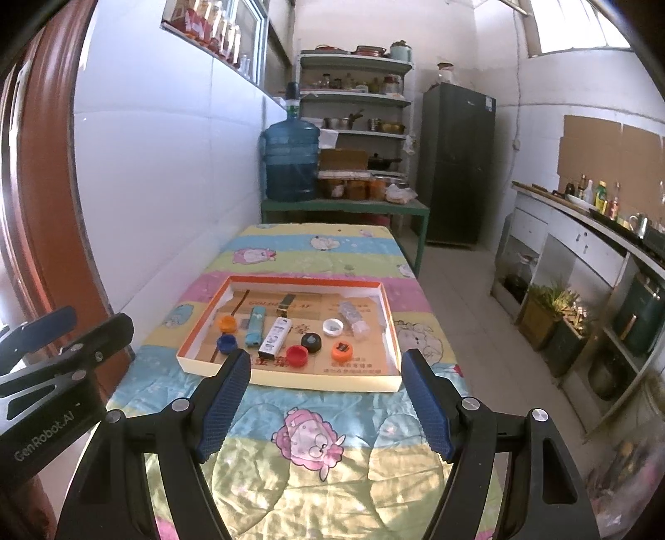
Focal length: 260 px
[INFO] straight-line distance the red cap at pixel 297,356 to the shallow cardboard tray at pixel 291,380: 5.4 cm.
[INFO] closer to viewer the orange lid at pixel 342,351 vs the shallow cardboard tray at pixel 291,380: The shallow cardboard tray.
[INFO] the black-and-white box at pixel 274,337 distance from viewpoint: 36.3 cm.
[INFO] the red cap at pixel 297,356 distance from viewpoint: 34.4 cm.
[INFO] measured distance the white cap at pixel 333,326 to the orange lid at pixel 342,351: 5.9 cm.
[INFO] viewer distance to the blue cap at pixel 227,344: 34.8 cm.
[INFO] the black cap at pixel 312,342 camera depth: 36.0 cm.
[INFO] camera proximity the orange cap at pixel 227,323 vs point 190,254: The orange cap at pixel 227,323.
